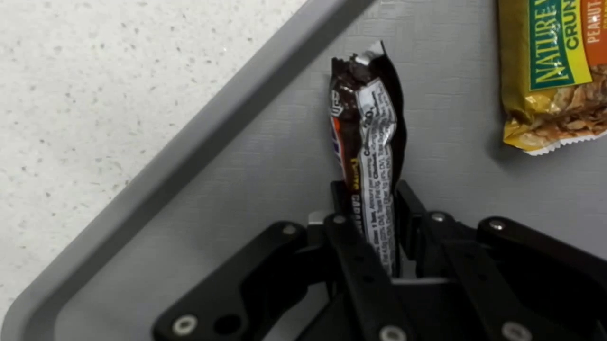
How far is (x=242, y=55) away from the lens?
173 millimetres

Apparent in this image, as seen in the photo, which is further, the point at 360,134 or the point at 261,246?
the point at 360,134

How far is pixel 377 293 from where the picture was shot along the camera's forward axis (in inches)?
3.20

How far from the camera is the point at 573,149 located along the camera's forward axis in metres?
0.185

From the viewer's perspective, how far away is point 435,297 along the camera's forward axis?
0.089 metres

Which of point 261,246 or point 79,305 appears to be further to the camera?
point 79,305

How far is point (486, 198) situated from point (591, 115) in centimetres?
6.1

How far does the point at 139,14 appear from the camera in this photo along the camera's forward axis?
0.167 m

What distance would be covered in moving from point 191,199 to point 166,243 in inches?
1.20

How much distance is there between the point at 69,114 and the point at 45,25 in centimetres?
4.3

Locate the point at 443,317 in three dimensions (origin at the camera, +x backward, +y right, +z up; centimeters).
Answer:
(-8.3, 3.3, -3.6)

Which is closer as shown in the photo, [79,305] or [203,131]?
[203,131]

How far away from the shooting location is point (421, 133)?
18.2 centimetres

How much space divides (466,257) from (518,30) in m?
0.112

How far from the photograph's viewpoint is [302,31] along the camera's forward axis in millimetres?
153

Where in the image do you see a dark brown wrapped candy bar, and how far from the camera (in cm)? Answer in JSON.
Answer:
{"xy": [365, 118], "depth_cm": 14.2}

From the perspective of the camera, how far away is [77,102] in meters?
0.177

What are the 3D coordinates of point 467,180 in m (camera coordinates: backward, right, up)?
(-0.189, 0.087, -0.008)
